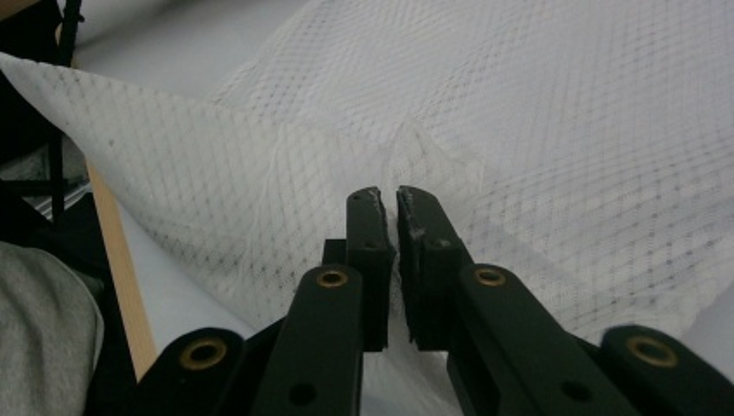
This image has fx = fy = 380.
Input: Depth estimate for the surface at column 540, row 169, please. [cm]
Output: 17
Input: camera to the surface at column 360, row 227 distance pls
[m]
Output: 0.09
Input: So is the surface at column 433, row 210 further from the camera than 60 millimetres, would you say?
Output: yes
